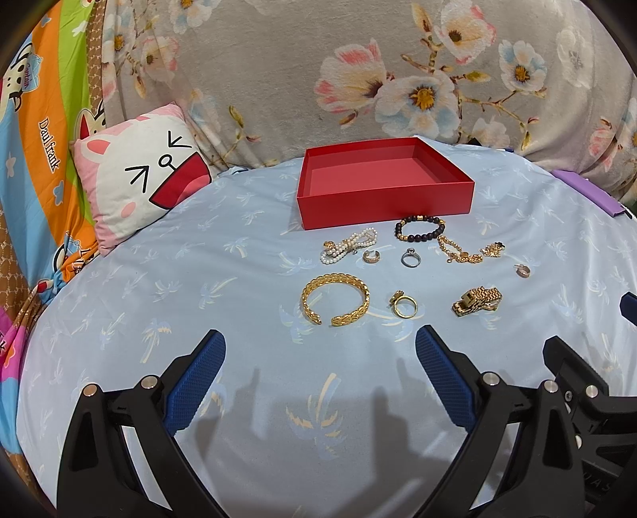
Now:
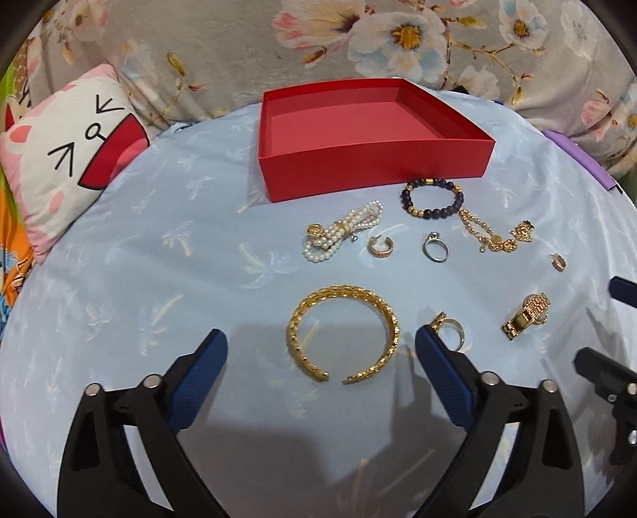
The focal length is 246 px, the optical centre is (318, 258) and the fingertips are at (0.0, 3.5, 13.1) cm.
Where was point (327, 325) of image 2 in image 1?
[326, 296]
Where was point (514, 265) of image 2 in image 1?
[476, 271]
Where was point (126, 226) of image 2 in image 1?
[193, 237]
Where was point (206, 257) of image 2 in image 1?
[255, 258]
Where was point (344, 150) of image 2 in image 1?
[359, 193]
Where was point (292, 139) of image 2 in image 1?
[325, 186]
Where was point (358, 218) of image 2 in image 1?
[358, 238]
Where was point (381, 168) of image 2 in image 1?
[384, 208]
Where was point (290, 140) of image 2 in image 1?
[324, 186]
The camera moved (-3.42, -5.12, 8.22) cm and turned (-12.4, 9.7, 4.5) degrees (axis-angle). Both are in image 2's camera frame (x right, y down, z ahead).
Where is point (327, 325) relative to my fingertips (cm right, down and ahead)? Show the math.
Match in image 1: (326, 296)
Lens distortion: small
With the camera's turn undone = (326, 296) rotated by (12.4, -9.7, -4.5) degrees = (285, 243)
Disparity in y = 243 - 325 = -82 px
Pixels from centre = 243 - 258 = -15 px
Depth = (focal length × move down - pixels from centre × move ahead) / disparity = (246 × (-5.12) - (-15) × 8.22) / (-82) = (-1259.52 - (-123.3)) / (-82) = -1136.22 / (-82) = 13.9 cm
Right of the camera = (x - centre x) × depth / focal length = (327 - 318) × 13.9 / 246 = 0.5 cm
Down from the camera = (y - centre y) × depth / focal length = (325 - 258) × 13.9 / 246 = 3.8 cm
Offset = (right, down, depth) - fingertips = (0.5, 3.8, 13.9) - (0.0, 3.5, 13.1) = (0.5, 0.3, 0.8) cm
Between the fingers? maybe
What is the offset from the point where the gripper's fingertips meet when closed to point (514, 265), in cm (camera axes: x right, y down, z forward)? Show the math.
Match in image 1: (476, 271)
Lens distortion: too large to triangulate
Depth ≈ 14.7 cm
Right of the camera ≈ 15.3 cm
Down from the camera ≈ 0.5 cm
Offset = (right, down, depth) - fingertips = (15.3, 0.5, 14.7) - (0.0, 3.5, 13.1) = (15.3, -3.0, 1.6) cm
Between the fingers? no
